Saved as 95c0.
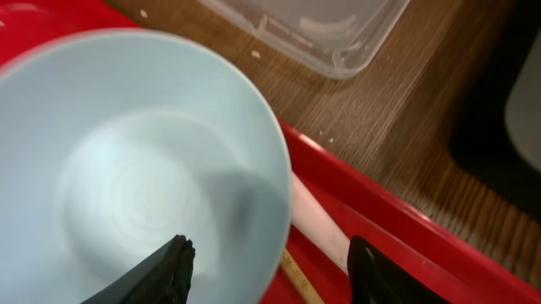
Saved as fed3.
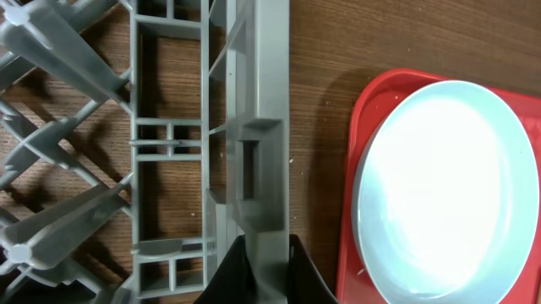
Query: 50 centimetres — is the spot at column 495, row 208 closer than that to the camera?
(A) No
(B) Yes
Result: B
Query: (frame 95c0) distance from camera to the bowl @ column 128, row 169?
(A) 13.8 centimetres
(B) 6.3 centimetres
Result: A
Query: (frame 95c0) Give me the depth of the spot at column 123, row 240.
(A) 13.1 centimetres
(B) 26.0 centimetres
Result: A
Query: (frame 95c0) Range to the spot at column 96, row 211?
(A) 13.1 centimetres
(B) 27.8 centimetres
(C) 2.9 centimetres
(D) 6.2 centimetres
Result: A
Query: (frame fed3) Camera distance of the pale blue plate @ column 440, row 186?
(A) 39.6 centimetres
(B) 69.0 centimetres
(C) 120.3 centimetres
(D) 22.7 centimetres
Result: D
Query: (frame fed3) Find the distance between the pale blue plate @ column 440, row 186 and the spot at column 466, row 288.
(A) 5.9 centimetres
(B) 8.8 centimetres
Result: B
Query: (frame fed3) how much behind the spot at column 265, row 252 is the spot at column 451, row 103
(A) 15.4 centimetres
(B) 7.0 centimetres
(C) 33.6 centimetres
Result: A
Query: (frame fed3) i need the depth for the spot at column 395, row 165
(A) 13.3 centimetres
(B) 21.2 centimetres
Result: B
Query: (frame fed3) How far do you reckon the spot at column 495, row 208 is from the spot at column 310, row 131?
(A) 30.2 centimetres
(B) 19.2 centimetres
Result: B
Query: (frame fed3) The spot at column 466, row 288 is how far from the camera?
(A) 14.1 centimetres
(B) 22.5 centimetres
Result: B
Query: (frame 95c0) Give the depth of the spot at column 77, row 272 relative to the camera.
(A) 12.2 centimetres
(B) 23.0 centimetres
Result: A
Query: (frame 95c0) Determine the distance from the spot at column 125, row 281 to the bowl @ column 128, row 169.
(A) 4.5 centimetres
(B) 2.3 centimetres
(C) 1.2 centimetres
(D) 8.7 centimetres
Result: D
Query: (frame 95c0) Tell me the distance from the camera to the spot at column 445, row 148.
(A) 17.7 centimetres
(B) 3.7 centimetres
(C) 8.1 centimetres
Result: A
